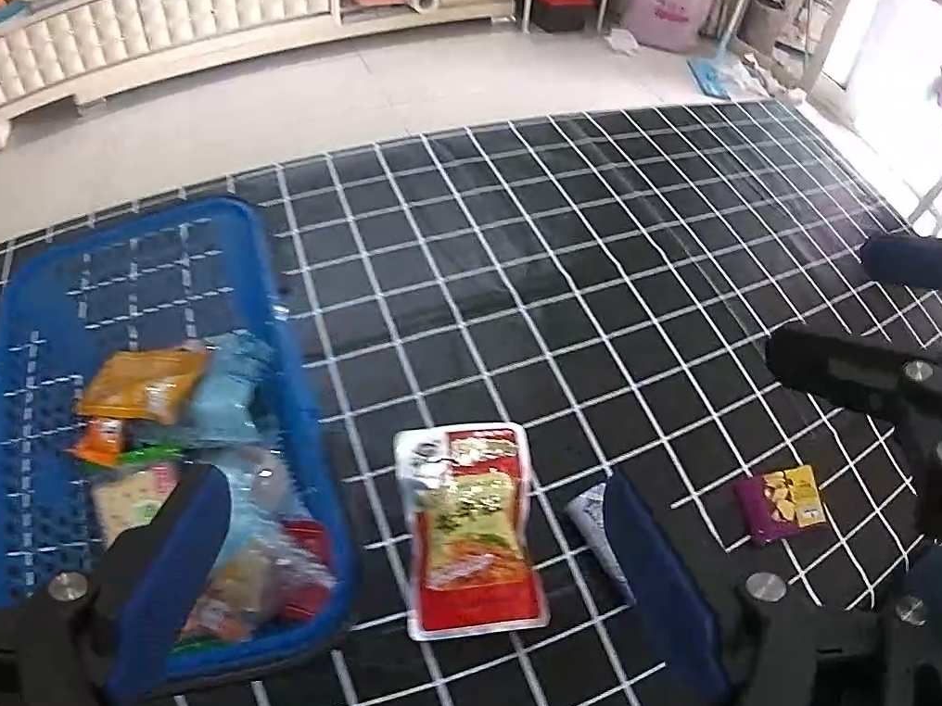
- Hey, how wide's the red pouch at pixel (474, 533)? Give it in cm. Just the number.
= 6.9
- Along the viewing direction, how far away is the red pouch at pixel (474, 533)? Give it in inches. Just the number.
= 12.3
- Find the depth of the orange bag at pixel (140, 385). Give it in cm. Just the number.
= 33.1
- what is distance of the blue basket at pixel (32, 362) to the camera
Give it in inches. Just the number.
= 11.4
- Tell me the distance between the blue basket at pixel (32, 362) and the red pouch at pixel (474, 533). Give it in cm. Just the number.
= 28.3
